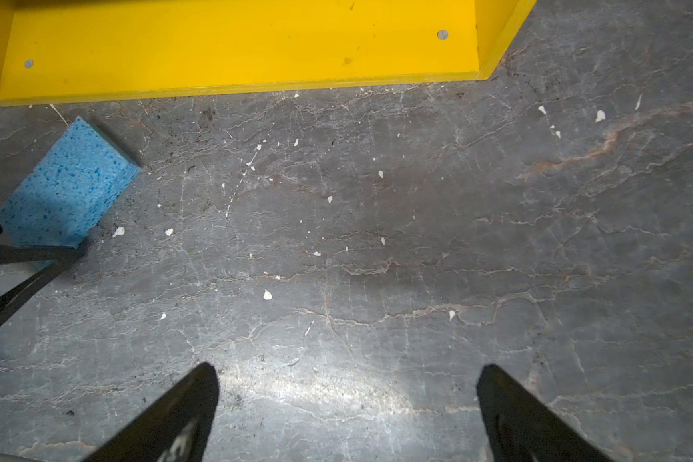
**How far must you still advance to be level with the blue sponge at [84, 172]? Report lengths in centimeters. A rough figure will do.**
18

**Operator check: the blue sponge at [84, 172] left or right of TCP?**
left

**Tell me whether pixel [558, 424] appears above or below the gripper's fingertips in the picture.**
below

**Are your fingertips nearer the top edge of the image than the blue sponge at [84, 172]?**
no

